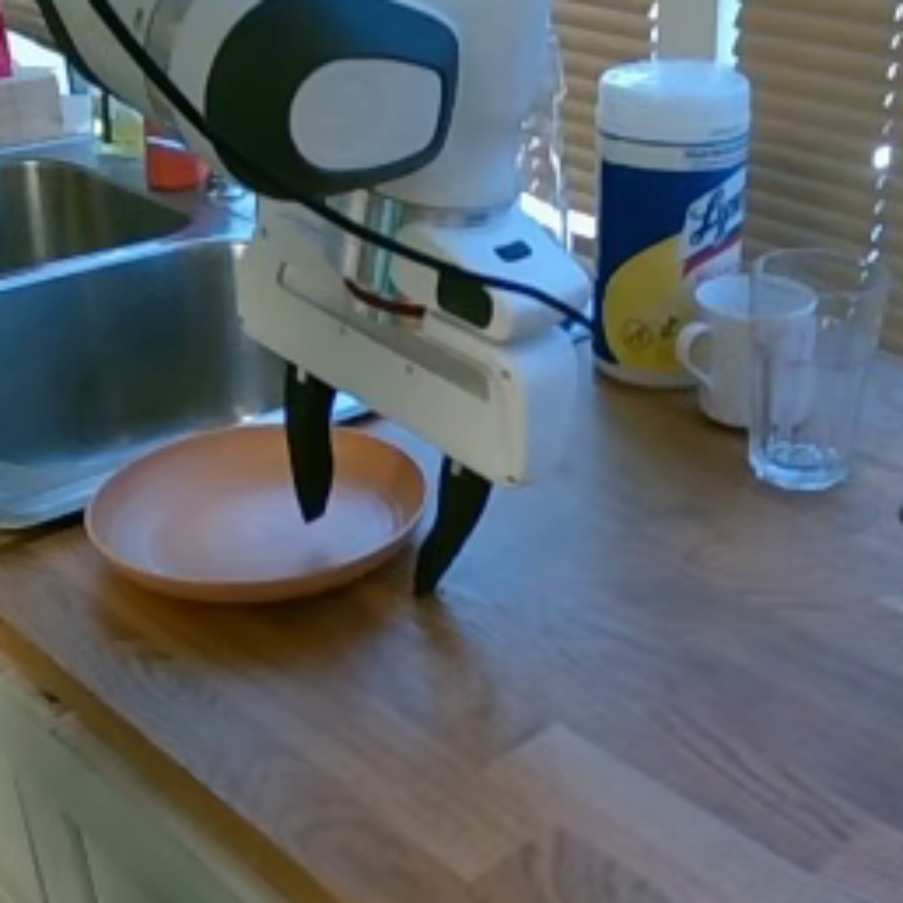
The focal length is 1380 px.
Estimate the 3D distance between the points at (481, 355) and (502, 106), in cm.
10.8
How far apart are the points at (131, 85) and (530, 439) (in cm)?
22.3
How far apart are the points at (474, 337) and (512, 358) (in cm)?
2.1
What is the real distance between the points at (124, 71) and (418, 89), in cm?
12.1
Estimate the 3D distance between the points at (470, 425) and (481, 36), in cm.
17.6
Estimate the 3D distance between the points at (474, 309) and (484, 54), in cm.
10.6
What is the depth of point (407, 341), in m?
0.668
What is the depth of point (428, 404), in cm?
67.1
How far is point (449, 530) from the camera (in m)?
0.706
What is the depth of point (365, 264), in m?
0.627
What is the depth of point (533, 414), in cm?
63.1
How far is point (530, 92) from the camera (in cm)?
60.1
